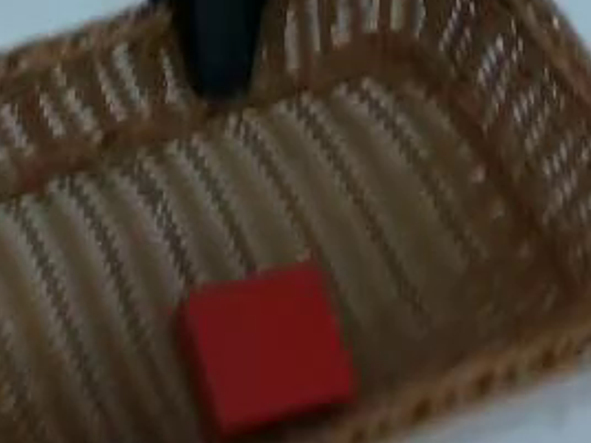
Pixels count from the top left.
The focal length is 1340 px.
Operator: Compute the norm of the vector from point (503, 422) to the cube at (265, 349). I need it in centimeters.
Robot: Close to 12.0 centimeters.
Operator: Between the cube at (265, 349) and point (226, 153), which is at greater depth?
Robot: Point (226, 153) is the farther one.
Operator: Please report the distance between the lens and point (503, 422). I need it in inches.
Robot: 23.2 inches from the camera.
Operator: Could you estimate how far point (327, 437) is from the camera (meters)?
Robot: I'd say 0.482 meters.
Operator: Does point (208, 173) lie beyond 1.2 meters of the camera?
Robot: nope
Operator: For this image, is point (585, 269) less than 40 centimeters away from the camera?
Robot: nope
